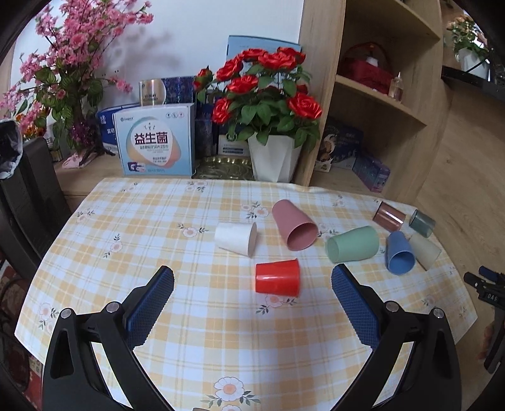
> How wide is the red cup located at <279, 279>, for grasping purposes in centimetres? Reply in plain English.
Just about 6.6 cm.
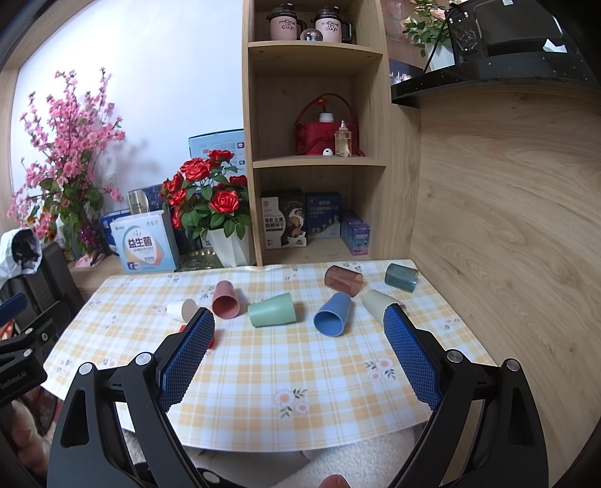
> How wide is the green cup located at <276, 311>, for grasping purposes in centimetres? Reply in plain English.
Just about 6.4 cm.
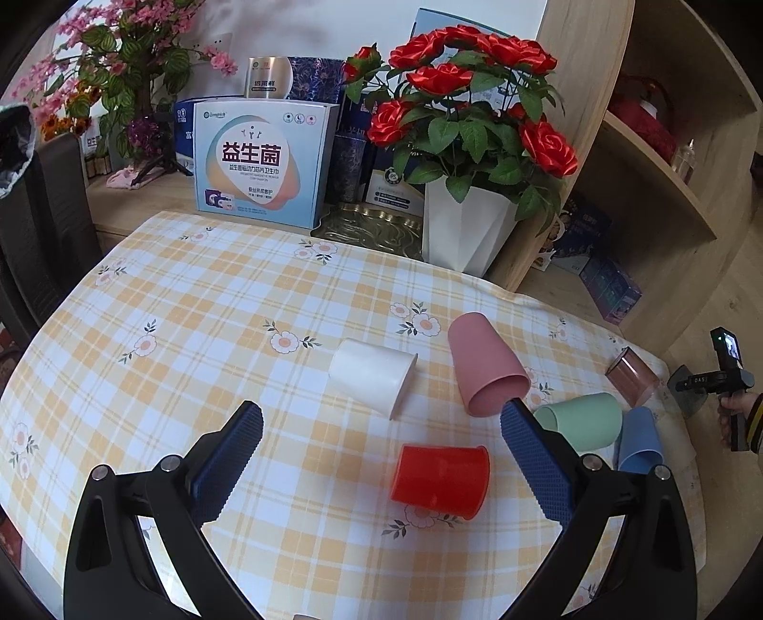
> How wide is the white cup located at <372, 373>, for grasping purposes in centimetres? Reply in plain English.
Just about 6.8 cm.
